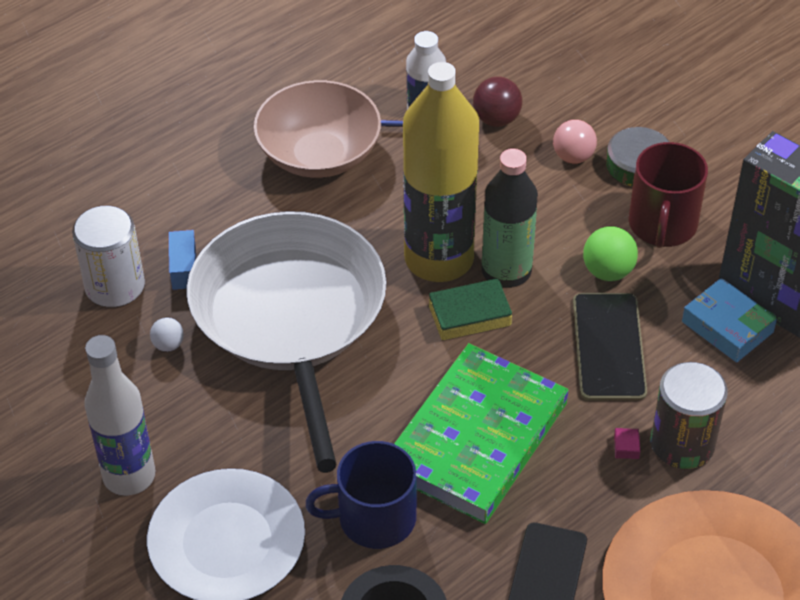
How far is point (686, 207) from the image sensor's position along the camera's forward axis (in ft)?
6.949

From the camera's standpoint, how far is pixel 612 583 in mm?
1839

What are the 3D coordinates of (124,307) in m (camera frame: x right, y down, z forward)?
(-0.339, 0.009, 2.111)

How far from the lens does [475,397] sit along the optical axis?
6.506ft

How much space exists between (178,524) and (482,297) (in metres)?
0.466

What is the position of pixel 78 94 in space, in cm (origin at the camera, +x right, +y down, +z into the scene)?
(-44.2, -28.2, 235.8)

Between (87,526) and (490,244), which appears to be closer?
(87,526)

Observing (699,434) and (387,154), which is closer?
(699,434)

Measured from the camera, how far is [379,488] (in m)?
1.932

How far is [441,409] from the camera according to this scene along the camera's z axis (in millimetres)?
1972

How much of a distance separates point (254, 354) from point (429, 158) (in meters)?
0.320

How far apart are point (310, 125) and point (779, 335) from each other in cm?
68.3

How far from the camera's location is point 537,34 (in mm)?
2431

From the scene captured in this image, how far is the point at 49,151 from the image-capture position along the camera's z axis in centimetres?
228.7

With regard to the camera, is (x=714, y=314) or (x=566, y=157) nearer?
(x=714, y=314)

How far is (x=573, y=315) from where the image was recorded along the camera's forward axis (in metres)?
2.098

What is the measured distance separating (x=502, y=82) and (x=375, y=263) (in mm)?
339
